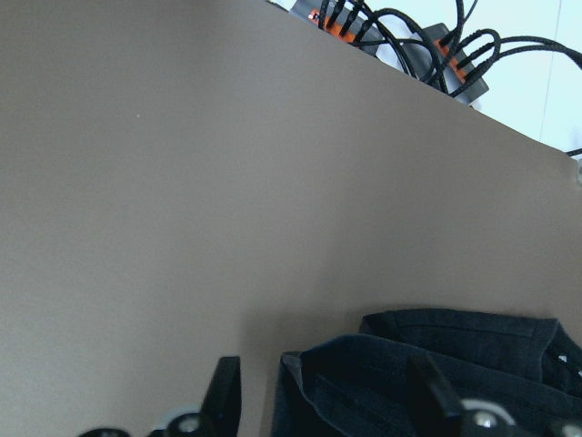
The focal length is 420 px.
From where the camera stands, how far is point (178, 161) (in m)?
0.292

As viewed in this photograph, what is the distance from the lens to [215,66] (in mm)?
316

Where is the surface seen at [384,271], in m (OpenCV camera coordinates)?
(0.069, 0.038, 0.315)

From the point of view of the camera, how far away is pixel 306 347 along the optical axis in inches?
11.07

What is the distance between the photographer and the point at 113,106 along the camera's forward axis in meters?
0.288

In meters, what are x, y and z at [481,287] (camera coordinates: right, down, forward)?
(0.151, 0.053, 0.336)

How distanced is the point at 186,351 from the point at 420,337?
165mm

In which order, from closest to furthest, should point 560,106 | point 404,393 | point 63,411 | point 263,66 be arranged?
point 63,411 < point 404,393 < point 263,66 < point 560,106

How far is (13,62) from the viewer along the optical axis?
27.6 cm

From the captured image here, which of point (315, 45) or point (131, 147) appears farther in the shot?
point (315, 45)

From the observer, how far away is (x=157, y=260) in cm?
27.0

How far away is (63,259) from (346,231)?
0.622ft

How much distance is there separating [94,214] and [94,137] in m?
0.053

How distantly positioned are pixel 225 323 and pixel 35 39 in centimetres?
22.9

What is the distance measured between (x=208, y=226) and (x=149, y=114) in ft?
0.292

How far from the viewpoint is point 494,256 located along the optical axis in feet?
1.141

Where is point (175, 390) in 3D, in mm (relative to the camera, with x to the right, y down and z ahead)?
(-68, 100, 250)

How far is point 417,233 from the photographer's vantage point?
33.3cm

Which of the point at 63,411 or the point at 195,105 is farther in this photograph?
the point at 195,105

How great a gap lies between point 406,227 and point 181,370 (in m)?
0.193

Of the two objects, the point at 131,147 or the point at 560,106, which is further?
the point at 560,106

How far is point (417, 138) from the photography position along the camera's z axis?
1.161 ft

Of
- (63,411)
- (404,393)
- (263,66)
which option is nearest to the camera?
(63,411)
